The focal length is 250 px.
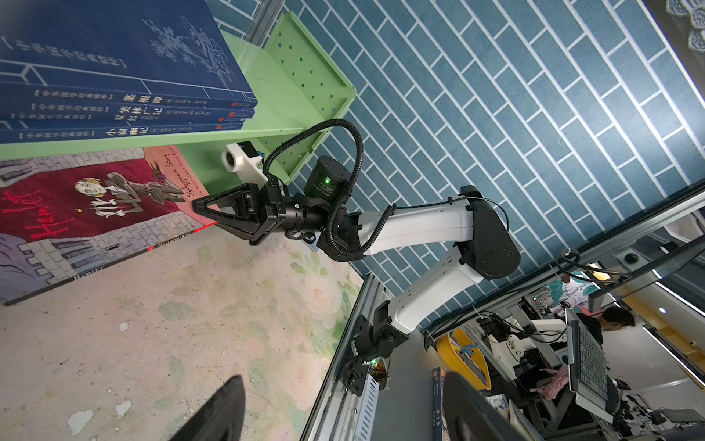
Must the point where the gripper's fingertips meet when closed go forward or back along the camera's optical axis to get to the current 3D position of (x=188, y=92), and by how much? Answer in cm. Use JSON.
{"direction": "forward", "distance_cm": 8.3}

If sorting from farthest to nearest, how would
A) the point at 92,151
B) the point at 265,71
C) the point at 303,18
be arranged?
the point at 303,18
the point at 265,71
the point at 92,151

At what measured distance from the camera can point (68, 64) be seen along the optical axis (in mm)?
119

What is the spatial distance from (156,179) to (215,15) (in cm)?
51.5

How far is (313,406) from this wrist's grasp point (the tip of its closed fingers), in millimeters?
439

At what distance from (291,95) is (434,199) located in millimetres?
477

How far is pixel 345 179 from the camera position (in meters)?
0.373

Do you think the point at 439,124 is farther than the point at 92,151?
Yes

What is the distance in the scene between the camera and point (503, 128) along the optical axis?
61.5 centimetres

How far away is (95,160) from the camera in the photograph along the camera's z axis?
0.876ft

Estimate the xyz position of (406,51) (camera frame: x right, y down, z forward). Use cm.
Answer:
(15.9, -44.0, 61.5)

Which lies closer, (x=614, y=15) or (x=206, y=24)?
(x=206, y=24)

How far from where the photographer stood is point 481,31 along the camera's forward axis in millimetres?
559

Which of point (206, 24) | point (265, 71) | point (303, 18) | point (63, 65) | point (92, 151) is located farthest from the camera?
point (303, 18)

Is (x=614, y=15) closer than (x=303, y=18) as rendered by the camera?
Yes

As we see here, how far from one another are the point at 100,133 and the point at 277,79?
14.66 inches

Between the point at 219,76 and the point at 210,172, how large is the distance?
245 mm

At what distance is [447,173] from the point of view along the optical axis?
0.693 m

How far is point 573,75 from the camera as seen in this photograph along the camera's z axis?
0.541 metres

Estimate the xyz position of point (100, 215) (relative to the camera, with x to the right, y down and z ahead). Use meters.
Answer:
(-0.245, -0.025, 0.250)

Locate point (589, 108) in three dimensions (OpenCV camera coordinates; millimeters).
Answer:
(550, -277, 554)

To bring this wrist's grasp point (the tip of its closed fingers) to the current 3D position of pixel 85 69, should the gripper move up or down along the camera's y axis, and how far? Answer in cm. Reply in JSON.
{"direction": "up", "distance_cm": 13.2}

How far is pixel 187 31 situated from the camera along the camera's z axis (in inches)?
7.78

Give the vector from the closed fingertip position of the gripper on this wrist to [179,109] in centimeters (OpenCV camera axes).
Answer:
(-11.8, -14.0, 8.5)

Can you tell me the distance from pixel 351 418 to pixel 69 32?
59.0cm

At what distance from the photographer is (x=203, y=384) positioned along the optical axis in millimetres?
360

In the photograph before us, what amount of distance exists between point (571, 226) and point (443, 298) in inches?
19.09
